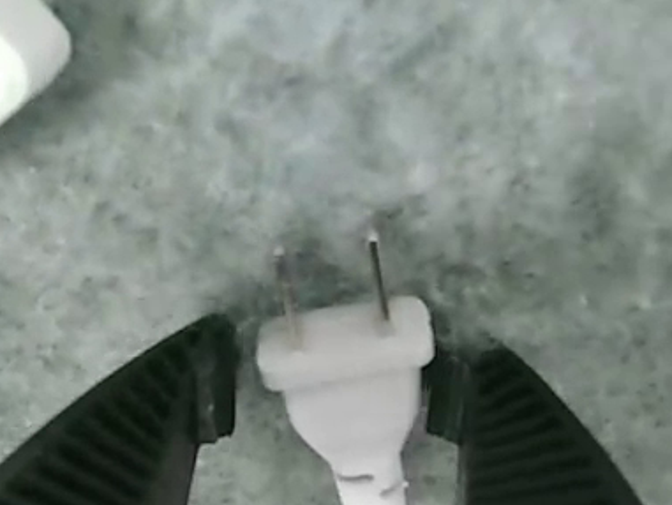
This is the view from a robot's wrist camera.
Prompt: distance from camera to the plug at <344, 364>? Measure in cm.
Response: 11.7 cm.

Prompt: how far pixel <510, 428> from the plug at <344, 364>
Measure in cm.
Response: 2.5 cm.

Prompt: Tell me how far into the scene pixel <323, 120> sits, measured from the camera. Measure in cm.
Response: 10.8 cm.

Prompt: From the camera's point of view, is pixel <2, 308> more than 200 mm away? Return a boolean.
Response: False

